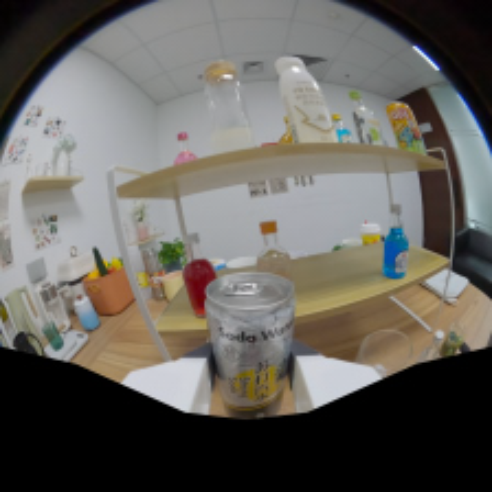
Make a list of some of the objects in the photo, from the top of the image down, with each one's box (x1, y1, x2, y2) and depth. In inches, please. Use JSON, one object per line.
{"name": "white bottle", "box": [275, 57, 338, 143], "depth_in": 6.1}
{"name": "glass jar with lid", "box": [204, 59, 255, 154], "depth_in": 6.4}
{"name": "clear bottle with green cap", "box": [349, 90, 384, 145], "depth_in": 6.3}
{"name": "blue bottle", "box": [332, 114, 351, 143], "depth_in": 9.8}
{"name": "pink bottle", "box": [174, 132, 198, 165], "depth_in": 10.8}
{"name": "wooden two-tier shelf", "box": [114, 143, 448, 340], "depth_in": 9.4}
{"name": "blue bottle", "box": [382, 204, 409, 279], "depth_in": 7.4}
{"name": "clear bottle with orange cap", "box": [257, 222, 292, 279], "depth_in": 7.6}
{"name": "red bottle", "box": [182, 233, 217, 318], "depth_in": 8.0}
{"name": "brown basket", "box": [83, 268, 134, 316], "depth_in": 20.6}

